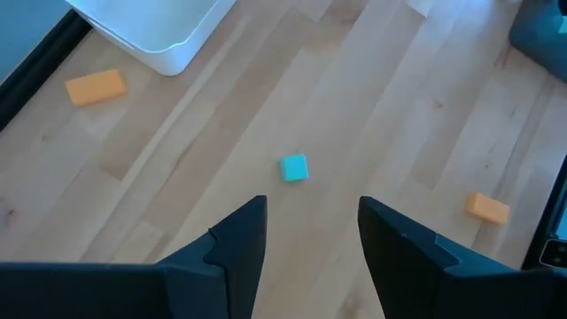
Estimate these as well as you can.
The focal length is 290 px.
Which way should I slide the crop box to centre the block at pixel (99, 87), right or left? Left
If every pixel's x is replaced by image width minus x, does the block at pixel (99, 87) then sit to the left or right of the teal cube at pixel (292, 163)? Right
